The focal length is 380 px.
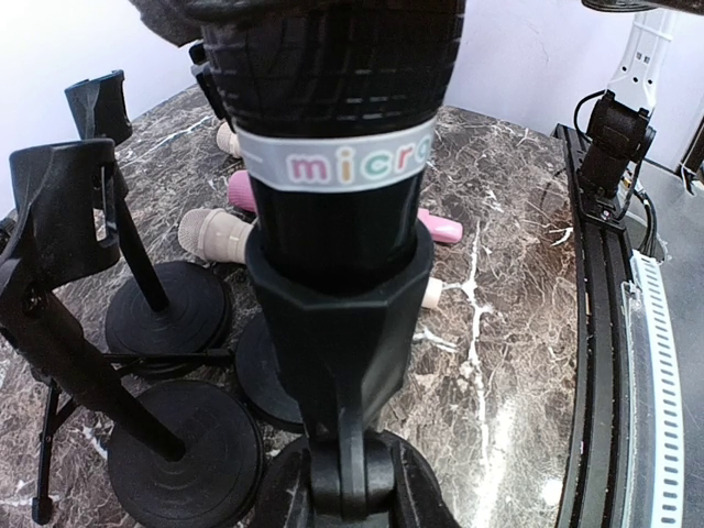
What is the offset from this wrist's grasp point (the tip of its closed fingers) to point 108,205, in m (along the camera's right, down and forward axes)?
(-0.088, -0.076, 0.026)

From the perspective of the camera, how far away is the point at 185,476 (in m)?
0.19

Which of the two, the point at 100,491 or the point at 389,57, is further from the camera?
the point at 100,491

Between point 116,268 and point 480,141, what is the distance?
0.51m

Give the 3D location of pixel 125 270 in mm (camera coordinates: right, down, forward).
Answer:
(-211, 4, 328)

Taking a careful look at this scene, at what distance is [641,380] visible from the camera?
0.831 feet

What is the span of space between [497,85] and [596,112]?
28.0 cm

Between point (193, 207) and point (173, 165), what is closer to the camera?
point (193, 207)

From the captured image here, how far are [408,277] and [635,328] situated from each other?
35.7cm

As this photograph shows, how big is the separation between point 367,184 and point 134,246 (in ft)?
0.72

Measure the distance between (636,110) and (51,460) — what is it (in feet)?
2.18

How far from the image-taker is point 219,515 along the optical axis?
0.596 ft

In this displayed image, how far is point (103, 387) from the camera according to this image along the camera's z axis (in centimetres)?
12.3

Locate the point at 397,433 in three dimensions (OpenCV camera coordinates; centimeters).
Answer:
(3.7, 11.4, 23.8)

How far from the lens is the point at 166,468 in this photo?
194 mm

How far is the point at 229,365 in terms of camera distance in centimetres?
26.6

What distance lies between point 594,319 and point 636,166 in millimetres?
242

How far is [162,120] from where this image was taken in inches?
21.75

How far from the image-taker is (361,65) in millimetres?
47

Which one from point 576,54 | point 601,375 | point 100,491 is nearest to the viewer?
point 100,491

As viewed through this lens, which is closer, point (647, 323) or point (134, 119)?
point (647, 323)

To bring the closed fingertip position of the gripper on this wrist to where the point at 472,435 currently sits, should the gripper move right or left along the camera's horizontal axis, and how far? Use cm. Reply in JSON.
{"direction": "right", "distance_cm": 8.8}

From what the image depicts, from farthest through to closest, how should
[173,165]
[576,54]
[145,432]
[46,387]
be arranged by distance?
1. [576,54]
2. [173,165]
3. [46,387]
4. [145,432]

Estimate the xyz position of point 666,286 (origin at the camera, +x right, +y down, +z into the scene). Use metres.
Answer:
(0.380, 0.025, 0.330)

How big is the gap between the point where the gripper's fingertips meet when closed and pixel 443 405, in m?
0.18

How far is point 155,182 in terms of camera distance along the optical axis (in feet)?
1.40

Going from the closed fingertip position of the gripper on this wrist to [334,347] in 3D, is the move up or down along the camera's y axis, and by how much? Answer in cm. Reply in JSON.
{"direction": "up", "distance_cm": 3.8}
